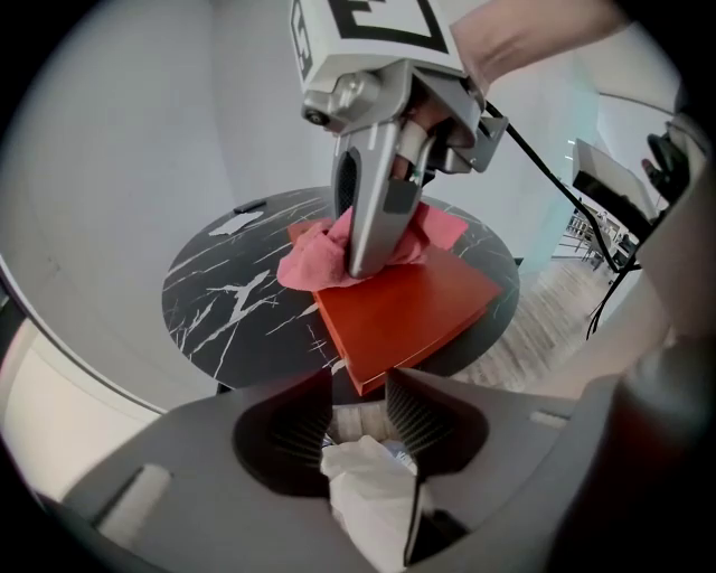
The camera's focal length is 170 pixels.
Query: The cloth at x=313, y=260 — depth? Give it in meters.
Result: 0.103
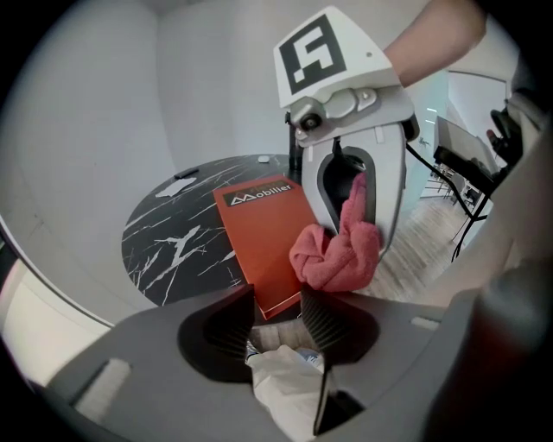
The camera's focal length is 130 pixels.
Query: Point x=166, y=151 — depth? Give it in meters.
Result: 0.712
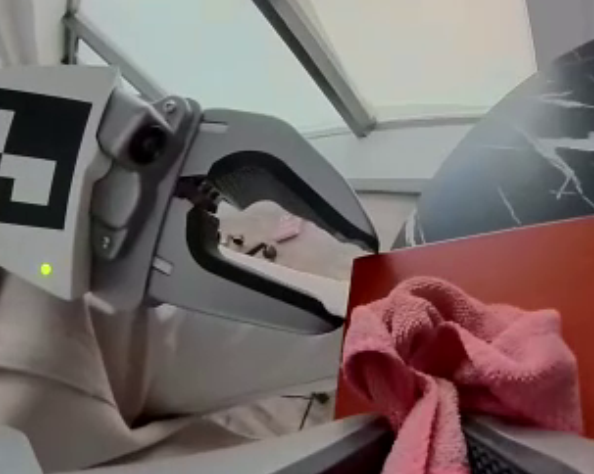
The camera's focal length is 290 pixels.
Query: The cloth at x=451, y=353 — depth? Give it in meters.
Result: 0.088
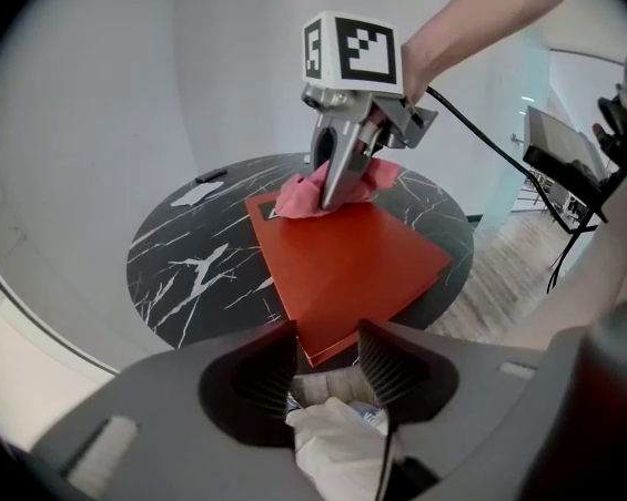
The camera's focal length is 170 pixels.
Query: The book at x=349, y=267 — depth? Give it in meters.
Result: 0.149
